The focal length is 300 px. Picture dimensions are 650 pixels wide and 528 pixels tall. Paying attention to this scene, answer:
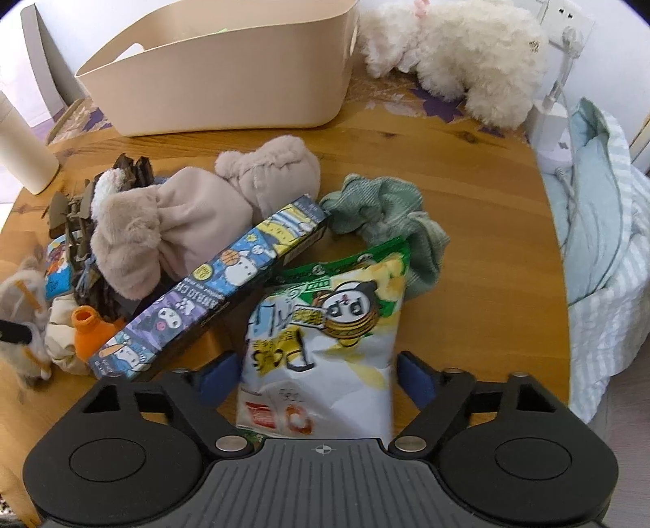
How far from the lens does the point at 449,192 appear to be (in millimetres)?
217

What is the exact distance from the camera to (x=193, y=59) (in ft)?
0.545

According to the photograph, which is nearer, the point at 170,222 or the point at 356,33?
the point at 170,222

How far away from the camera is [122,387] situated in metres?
0.071

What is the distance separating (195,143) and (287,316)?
0.235 m

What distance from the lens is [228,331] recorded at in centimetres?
18.0

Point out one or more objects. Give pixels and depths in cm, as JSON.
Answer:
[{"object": "beige bin", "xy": [228, 81], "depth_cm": 19.1}, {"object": "green scrunchie", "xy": [390, 219], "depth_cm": 16.5}, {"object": "white plush toy", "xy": [459, 53], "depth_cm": 22.1}, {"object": "cartoon box", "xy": [215, 284], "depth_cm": 14.9}]

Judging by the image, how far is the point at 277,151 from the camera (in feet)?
0.595

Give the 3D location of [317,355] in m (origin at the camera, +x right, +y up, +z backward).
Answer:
(-0.005, -0.028, -0.114)

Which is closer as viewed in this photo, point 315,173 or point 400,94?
point 315,173

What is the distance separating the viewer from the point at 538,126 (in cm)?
26.5

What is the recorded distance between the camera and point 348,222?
0.185 metres

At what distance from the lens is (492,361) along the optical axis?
0.172 m

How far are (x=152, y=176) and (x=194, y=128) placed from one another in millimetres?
74

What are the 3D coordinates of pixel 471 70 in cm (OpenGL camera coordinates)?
(14.2, 21.4, -22.5)

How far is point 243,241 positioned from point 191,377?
9.1 centimetres

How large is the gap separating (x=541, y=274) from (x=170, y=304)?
0.251 metres

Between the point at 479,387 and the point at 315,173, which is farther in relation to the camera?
the point at 315,173
